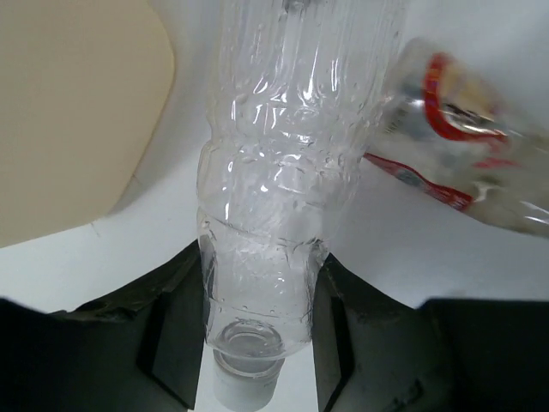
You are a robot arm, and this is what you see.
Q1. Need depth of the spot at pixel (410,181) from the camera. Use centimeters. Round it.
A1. 18 cm

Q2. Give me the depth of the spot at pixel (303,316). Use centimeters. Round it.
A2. 13 cm

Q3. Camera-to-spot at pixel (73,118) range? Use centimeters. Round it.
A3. 16 cm

